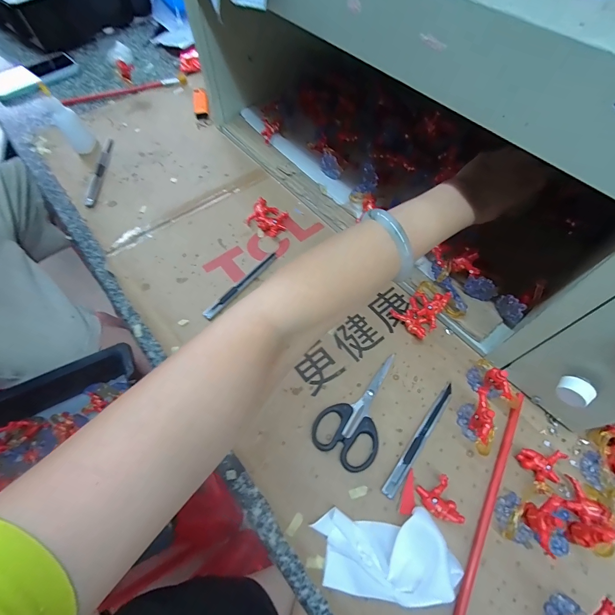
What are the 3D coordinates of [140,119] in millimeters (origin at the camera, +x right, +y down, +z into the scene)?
(-309, -348, 606)

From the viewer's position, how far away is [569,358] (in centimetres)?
29.3

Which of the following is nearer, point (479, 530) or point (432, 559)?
point (432, 559)

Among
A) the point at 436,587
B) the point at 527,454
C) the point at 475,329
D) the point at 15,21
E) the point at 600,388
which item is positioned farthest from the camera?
the point at 15,21

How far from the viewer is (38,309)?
62.4 cm

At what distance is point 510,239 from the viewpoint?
0.503m

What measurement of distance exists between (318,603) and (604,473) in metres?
0.284

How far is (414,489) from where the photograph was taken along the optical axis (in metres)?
0.308

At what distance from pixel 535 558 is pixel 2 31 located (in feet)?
4.656

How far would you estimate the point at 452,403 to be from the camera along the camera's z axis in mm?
349

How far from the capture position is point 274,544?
29.7 cm

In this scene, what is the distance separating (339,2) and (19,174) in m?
0.882

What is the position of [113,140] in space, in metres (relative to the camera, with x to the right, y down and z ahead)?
(-0.333, -0.287, 0.563)

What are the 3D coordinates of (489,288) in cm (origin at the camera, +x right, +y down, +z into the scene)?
(20.9, -2.2, 37.5)

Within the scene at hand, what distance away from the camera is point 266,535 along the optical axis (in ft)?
0.985

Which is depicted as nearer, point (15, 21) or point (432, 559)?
point (432, 559)

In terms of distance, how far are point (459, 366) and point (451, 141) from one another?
0.327 metres

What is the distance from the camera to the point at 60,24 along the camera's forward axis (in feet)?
2.327

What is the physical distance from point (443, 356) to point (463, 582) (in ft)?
0.668

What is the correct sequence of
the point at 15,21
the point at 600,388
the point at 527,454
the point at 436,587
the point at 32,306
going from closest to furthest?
the point at 436,587 → the point at 600,388 → the point at 527,454 → the point at 32,306 → the point at 15,21

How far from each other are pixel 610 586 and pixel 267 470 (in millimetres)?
305

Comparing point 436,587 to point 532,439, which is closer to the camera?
point 436,587

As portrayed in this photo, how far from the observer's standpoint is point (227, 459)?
13.01 inches
